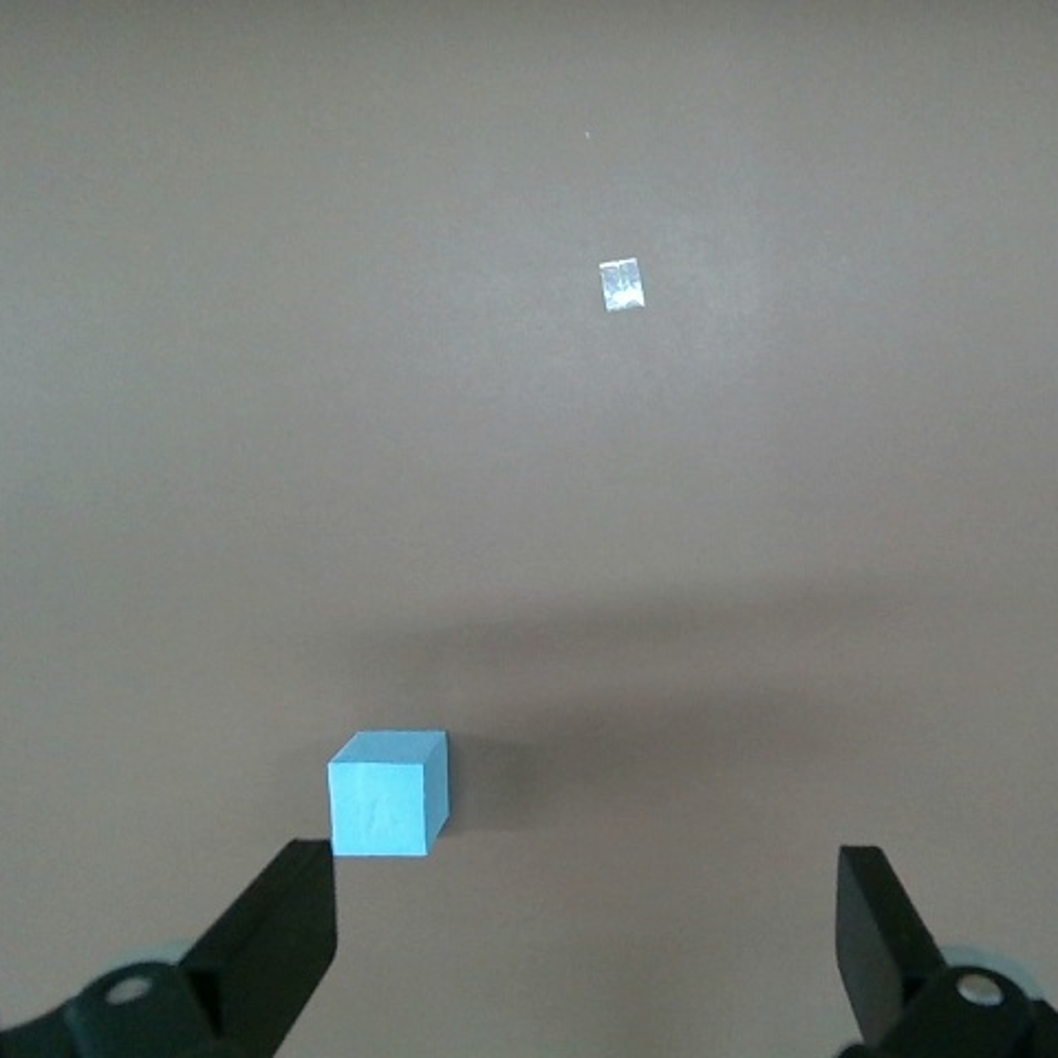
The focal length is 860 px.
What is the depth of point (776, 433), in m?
0.553
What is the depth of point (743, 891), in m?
0.603
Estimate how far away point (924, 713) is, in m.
0.582
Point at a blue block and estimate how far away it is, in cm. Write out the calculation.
Location: (389, 783)
Endpoints: (389, 732), (389, 854)
Size in pixels = 854 - 732 = 122 px
Real size ~ 7.7 cm
Distance from the camera = focal length * real size / size in pixels = 860 * 7.7 / 122 = 54.3 cm
